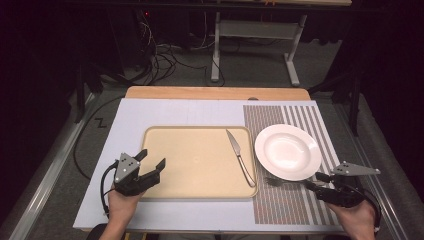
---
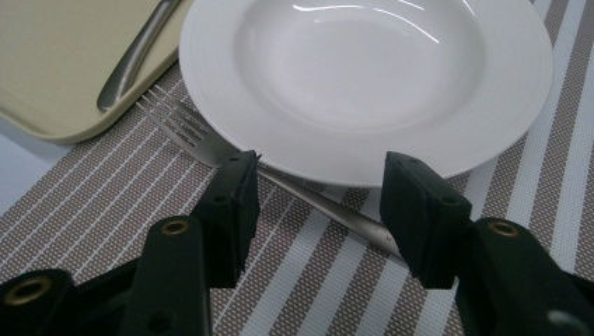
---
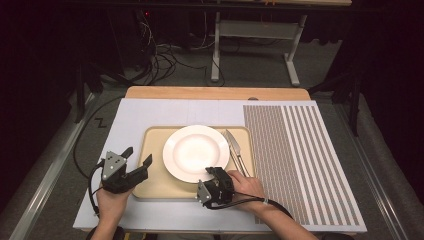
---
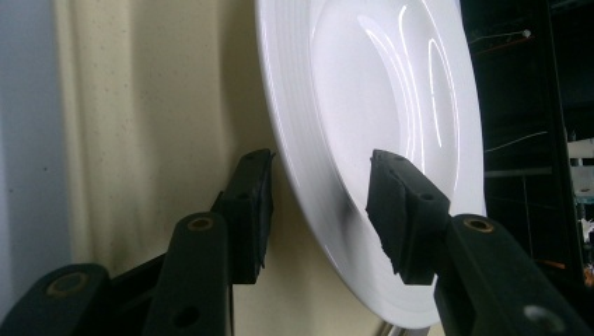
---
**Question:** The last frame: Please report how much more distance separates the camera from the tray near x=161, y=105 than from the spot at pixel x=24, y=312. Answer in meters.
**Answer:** roughly 0.042 m

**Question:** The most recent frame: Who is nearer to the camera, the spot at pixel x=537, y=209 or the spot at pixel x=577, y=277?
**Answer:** the spot at pixel x=577, y=277

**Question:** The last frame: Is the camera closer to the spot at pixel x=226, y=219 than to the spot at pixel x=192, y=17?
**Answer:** yes

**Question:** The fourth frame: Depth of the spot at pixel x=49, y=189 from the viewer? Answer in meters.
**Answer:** roughly 0.068 m

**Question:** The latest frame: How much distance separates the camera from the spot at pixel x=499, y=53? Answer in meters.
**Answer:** roughly 1.461 m

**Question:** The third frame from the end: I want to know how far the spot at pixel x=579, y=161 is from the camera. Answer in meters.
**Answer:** roughly 0.176 m

